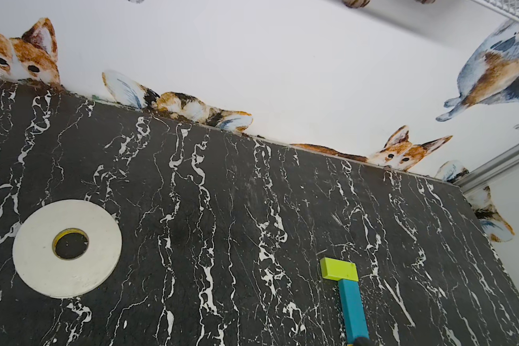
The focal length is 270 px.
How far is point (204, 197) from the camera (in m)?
0.443
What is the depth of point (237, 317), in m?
0.363
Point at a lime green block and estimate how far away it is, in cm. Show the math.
Location: (334, 269)
Opposite edges: (320, 267), (357, 273)
Size in pixels = √((357 - 320)² + (273 - 267)²) = 37 px
Real size ≈ 6.3 cm
Depth = focal length · real size / size in pixels = 270 · 6.3 / 37 = 46.0 cm
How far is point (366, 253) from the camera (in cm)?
48.6
